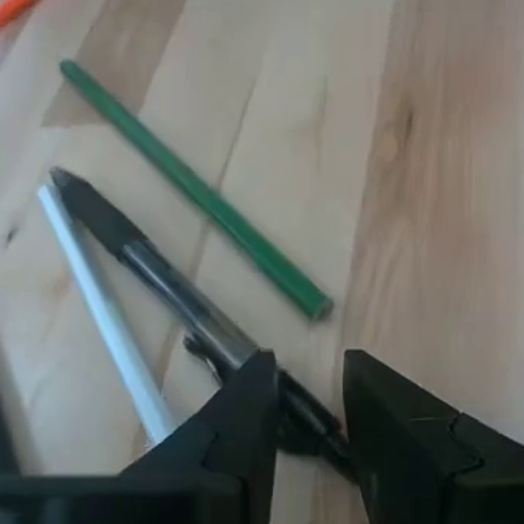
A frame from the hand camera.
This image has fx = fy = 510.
1. How far off are the gripper fingertips from the green pencil (cm)?
Approximately 3.0 centimetres.
2. Left or right: which way must the jaws travel to line up with the long black pen at (217,341)?
Left.
3. How far in front of the end effector tip, along its axis, is the long black pen at (217,341) (cm)?
Approximately 1.6 centimetres.
